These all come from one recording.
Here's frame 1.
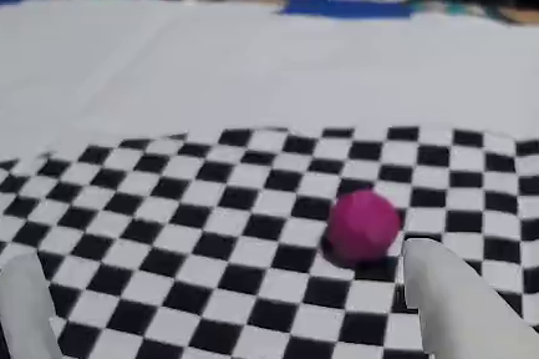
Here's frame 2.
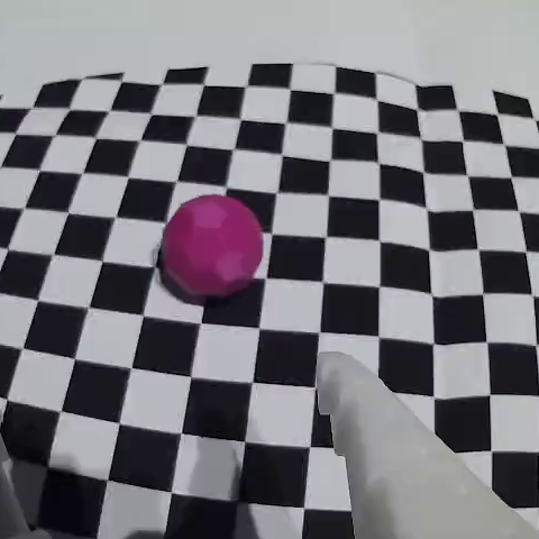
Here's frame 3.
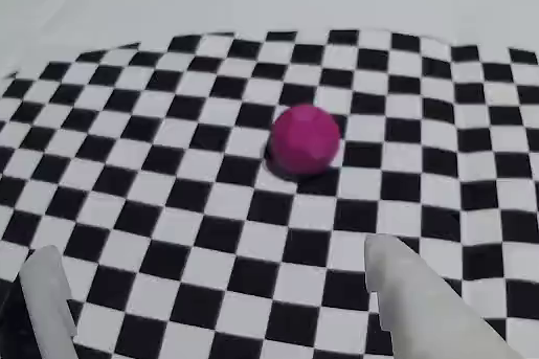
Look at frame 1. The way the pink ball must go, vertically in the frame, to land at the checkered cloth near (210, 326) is down.
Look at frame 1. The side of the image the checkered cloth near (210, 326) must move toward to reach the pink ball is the right.
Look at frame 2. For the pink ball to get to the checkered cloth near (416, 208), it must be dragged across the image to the right.
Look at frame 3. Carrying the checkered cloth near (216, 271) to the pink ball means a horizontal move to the right in the frame.
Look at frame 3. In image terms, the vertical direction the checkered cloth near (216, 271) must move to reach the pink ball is up.
